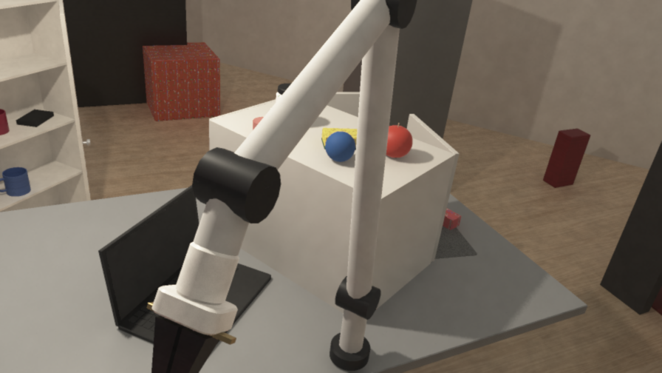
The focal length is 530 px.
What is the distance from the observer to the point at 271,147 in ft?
1.846

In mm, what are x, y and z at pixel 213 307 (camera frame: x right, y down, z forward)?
(-117, 121, 535)

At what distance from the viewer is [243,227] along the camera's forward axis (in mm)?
551

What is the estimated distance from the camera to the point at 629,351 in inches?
82.72

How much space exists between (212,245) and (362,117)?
13.64 inches

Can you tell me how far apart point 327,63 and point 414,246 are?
0.752 meters

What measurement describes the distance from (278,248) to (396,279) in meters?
0.293

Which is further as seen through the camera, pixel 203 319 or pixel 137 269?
pixel 137 269

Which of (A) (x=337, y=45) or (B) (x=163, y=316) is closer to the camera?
(B) (x=163, y=316)

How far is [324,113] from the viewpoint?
1.421m

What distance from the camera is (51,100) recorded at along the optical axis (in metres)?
2.307

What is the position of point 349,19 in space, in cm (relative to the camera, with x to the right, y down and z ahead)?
(2.3, -20.6, 65.8)

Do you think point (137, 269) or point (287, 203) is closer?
point (137, 269)

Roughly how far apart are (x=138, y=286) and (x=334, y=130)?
553 mm

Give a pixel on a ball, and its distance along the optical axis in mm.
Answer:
[340, 146], 1132 mm

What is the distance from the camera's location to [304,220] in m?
1.207

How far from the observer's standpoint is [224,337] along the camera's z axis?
53.9cm

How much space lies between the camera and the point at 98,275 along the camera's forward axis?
1257 millimetres
